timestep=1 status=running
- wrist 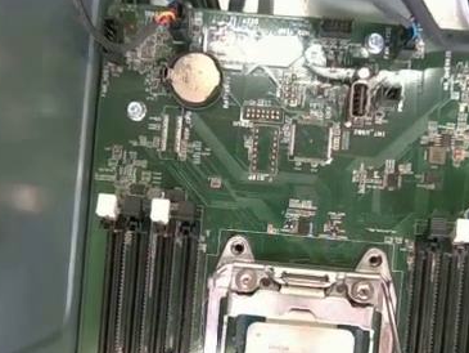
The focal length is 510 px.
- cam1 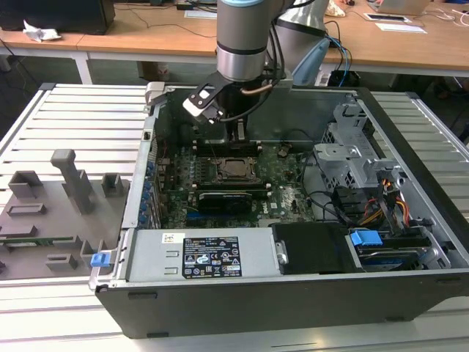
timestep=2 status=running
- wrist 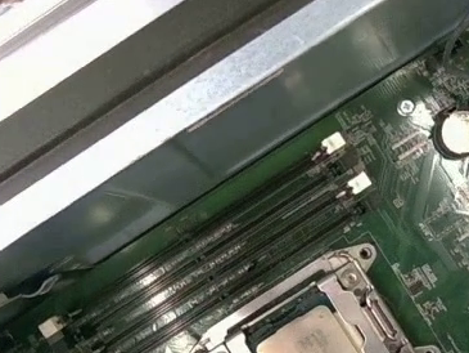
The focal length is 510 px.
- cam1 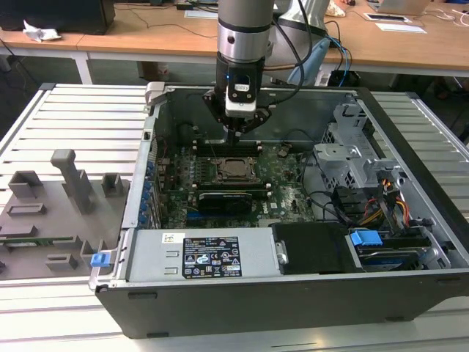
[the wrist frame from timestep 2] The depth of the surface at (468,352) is 8.7 inches.
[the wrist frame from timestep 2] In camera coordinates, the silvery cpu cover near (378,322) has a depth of 8.7 inches.
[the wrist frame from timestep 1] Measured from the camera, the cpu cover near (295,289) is 7.8 inches away.
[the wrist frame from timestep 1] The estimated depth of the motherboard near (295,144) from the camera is 8.2 inches.
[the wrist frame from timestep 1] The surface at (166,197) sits 8.2 inches from the camera.
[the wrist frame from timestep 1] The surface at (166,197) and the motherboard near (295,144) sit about 2.2 inches from each other.
